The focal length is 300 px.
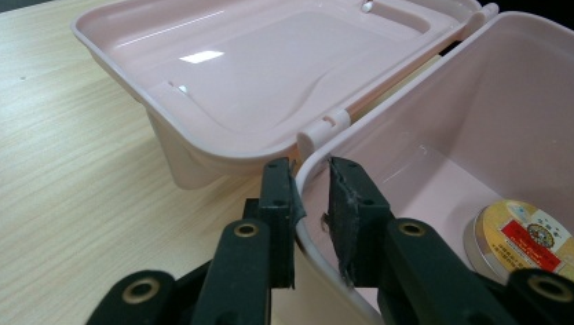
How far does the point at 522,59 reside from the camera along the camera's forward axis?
199mm

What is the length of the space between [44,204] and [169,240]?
9.0 cm

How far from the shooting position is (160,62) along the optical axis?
0.582 ft

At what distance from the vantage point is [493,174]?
0.253m

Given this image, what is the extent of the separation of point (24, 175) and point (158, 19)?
148 millimetres

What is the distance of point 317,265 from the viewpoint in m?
0.076

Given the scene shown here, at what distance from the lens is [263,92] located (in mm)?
172

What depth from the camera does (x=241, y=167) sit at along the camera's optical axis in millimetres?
98

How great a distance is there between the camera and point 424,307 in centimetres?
5.1

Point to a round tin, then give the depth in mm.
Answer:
[529, 237], 216 mm

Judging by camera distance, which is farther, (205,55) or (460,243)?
(460,243)

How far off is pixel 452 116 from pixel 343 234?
209 millimetres

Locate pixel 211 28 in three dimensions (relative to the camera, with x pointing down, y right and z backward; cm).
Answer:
(-9.4, -5.3, -20.7)

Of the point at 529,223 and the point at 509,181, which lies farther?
the point at 509,181

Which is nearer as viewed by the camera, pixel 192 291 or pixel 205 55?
pixel 192 291

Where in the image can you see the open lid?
(256, 72)

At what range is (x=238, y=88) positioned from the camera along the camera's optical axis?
0.567 feet

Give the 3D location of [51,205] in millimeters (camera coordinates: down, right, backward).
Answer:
(30, -161, -201)

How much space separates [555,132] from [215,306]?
0.838 feet

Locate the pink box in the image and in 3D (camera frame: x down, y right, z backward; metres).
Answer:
(476, 126), at (-0.030, 0.156, -0.244)
